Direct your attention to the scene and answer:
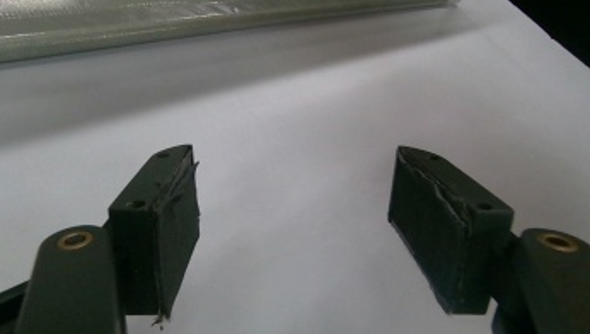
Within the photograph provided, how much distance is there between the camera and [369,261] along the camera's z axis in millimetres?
178

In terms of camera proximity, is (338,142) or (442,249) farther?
(338,142)

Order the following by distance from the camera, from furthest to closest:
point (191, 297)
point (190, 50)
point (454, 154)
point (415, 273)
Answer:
1. point (454, 154)
2. point (190, 50)
3. point (415, 273)
4. point (191, 297)

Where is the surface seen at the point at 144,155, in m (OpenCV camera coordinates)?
(-0.066, -0.005, 0.159)

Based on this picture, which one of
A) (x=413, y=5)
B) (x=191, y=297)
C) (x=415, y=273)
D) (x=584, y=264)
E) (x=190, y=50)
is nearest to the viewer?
(x=584, y=264)

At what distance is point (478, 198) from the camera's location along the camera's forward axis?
8.3 centimetres

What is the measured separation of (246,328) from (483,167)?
0.681 ft

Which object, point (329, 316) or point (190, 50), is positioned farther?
point (190, 50)

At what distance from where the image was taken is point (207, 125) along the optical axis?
184 mm

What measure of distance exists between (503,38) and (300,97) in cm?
32.9

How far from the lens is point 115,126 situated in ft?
0.53

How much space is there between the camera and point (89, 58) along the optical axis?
0.18 metres

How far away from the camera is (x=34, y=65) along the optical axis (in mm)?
162

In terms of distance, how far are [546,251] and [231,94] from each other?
16.6cm

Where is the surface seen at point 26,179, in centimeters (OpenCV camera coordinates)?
(-10.1, 0.5, 13.2)

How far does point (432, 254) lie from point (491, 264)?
1.4 cm

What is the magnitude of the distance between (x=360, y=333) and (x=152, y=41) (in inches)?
7.16

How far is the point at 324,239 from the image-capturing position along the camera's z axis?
17.5 centimetres

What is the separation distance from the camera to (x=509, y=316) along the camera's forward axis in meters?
0.07

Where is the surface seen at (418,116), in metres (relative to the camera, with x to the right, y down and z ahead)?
(0.087, -0.035, 0.270)

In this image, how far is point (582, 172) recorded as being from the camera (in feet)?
1.07

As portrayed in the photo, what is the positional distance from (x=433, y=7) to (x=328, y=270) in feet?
1.13

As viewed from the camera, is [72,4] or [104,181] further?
[72,4]
